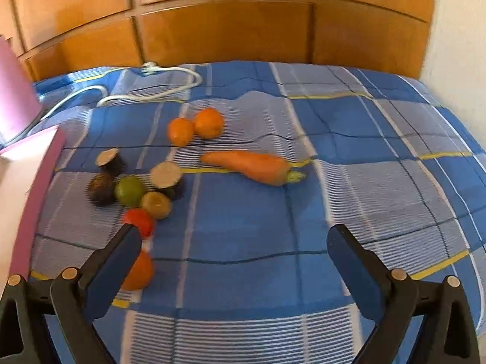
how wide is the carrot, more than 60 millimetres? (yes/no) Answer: No.
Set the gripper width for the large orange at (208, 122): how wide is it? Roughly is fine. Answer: 39 millimetres.
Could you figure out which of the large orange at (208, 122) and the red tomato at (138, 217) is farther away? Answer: The large orange.
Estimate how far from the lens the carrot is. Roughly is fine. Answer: 226 millimetres.
